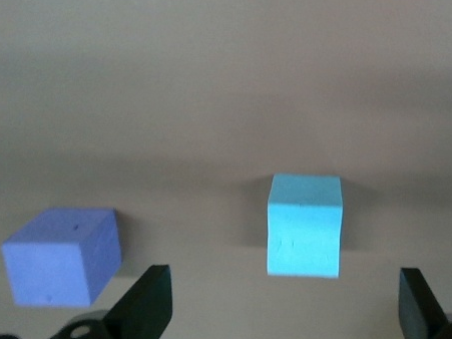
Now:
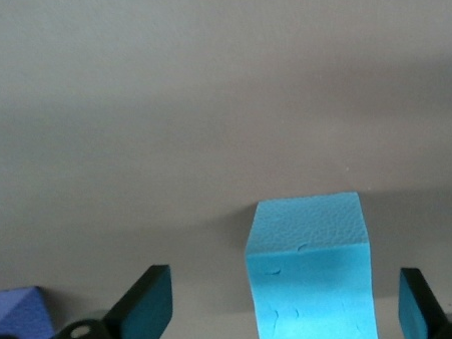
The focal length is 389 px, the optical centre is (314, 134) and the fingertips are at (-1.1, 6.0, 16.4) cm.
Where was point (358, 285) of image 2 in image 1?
[331, 232]
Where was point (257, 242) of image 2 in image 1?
[273, 198]
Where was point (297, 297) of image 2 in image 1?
[294, 234]
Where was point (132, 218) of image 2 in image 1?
[188, 172]
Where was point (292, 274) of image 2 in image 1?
[293, 220]
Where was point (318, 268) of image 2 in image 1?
[309, 218]
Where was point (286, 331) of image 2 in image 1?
[284, 254]
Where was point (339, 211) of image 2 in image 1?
[326, 186]
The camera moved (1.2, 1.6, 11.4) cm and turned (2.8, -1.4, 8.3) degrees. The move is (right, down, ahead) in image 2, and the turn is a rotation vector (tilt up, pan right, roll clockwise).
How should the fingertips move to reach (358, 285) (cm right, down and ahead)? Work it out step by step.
In image 1: (331, 232)
Lens distortion: small
With the camera's turn undone = (331, 232) rotated by (-2.8, 1.4, -8.3) degrees = (356, 248)
Parallax in y = 248 - 285 = -37 px
Pixels from centre = 248 - 134 = 114 px
Depth = (focal length * move down - pixels from centre * move ahead) / parallax = (389 * 1.6 - 114 * 11.4) / (-37) = (622.4 - 1299.6) / (-37) = -677.2 / (-37) = 18.3 cm
Right of the camera = (x - centre x) * depth / focal length = (358 - 314) * 18.3 / 389 = 2.1 cm
Down from the camera = (y - centre y) * depth / focal length = (285 - 134) * 18.3 / 389 = 7.1 cm
From the fingertips = (right, down, depth) - fingertips = (2.1, 7.1, 18.3) - (-1.1, 6.0, 16.4) = (3.2, 1.1, 1.9) cm
If I closed now, would that point be between the fingertips? no
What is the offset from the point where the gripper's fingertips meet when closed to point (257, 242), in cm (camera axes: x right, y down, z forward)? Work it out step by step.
In image 1: (273, 198)
Lens distortion: small
With the camera's turn undone = (273, 198) rotated by (-2.8, 1.4, -8.3) degrees = (293, 222)
Parallax in x = 293 - 257 = 36 px
Pixels from centre = 293 - 314 = -21 px
Depth = (focal length * move right - pixels from centre * move ahead) / parallax = (389 * 1.2 - (-21) * 11.4) / 36 = (466.8 - (-239.4)) / 36 = 706.2 / 36 = 19.6 cm
Right of the camera = (x - centre x) * depth / focal length = (257 - 314) * 19.6 / 389 = -2.9 cm
Down from the camera = (y - centre y) * depth / focal length = (242 - 134) * 19.6 / 389 = 5.4 cm
From the fingertips = (right, down, depth) - fingertips = (-2.9, 5.4, 19.6) - (-1.1, 6.0, 16.4) = (-1.8, -0.6, 3.2) cm
If I closed now, would that point be between the fingertips? no
